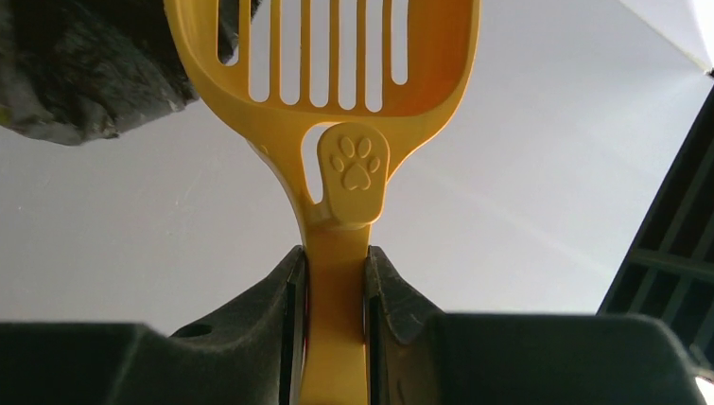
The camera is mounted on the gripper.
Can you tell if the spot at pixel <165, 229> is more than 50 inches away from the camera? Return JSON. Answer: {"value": false}
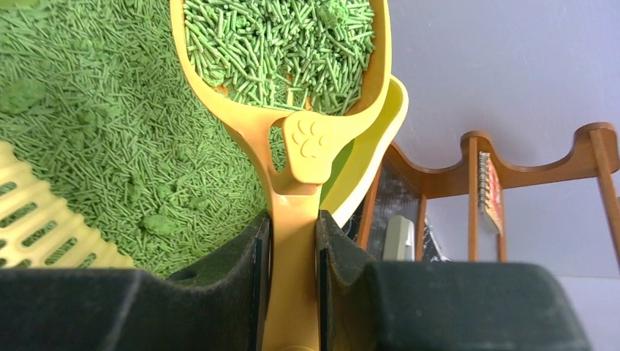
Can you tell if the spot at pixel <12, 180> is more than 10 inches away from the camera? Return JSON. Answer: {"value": false}
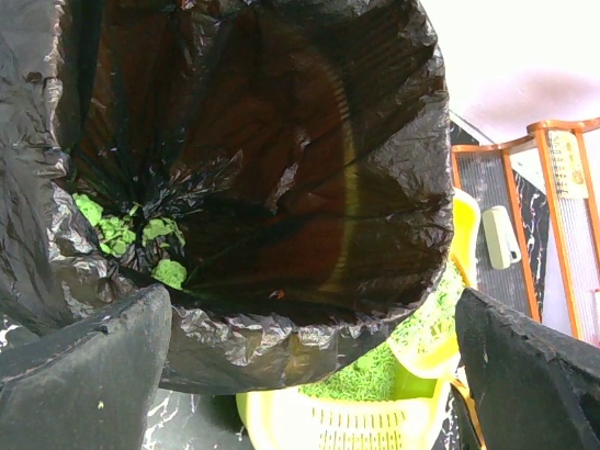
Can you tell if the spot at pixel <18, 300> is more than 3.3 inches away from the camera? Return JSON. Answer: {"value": true}
